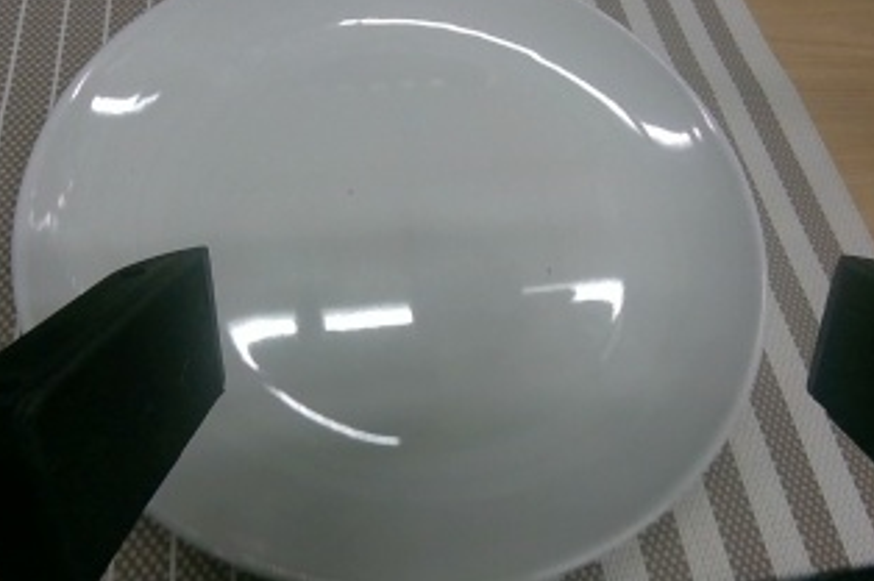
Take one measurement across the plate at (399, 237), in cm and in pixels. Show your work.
Physical size ~ 19.6 cm
Opposite edges: (12, 265), (766, 265)
Size in pixels = 766 - 12 = 754 px
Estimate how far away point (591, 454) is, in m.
0.151
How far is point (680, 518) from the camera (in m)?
0.154
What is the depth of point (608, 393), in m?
0.161
